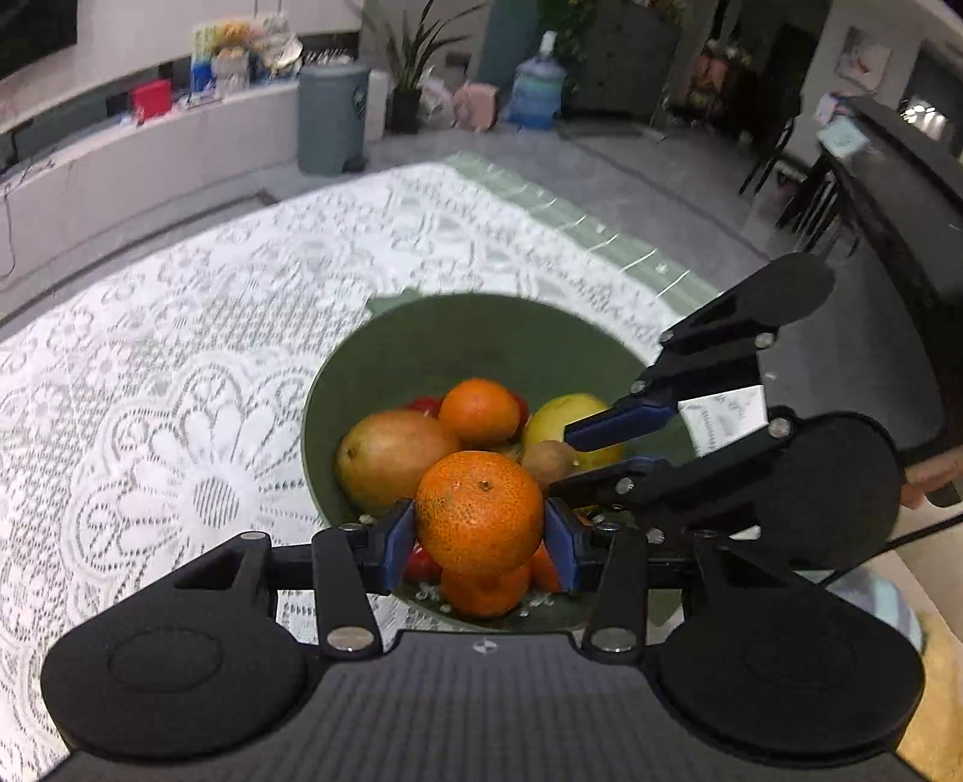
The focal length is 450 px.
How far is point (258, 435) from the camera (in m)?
0.269
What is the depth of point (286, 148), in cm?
137.6
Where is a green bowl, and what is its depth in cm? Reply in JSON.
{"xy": [419, 346], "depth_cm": 26.5}
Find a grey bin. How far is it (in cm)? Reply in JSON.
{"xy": [332, 93], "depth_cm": 116.2}
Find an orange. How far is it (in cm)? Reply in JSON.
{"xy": [479, 506], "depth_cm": 13.7}
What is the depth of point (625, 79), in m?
2.376
